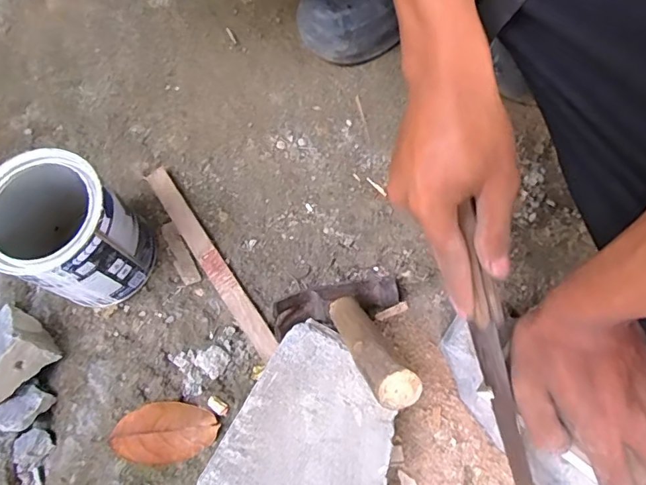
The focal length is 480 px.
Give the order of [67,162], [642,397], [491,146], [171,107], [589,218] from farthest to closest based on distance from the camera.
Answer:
[171,107] > [67,162] > [589,218] > [642,397] > [491,146]

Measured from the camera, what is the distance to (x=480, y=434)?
0.44 m

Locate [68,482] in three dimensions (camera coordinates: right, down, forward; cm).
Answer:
(-23.6, 22.2, 43.5)

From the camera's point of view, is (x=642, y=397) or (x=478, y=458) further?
(x=478, y=458)

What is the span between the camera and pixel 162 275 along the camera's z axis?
1.629 feet

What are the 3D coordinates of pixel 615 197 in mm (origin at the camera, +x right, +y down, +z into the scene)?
(193, -30, 323)

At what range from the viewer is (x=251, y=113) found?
56.6 cm

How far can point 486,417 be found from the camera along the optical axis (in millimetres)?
412

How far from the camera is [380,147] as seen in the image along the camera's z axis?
0.55m

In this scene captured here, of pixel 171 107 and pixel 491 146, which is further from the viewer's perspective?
pixel 171 107

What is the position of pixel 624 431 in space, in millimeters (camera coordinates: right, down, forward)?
(186, 116, 303)

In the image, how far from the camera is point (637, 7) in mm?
310

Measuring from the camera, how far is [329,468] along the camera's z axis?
1.205 ft

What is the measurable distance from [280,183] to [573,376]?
1.124 ft

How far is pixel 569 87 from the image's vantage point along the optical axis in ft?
1.06

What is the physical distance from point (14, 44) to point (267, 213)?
0.41 metres

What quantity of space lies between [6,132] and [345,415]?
19.61 inches

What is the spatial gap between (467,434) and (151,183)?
0.41 m

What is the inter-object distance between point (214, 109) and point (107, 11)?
211mm

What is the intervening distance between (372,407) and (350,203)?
22.9 cm

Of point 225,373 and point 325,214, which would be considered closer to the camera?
point 225,373

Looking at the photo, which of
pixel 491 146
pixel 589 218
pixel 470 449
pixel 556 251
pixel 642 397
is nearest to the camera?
pixel 491 146

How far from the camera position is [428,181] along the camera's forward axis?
0.939ft
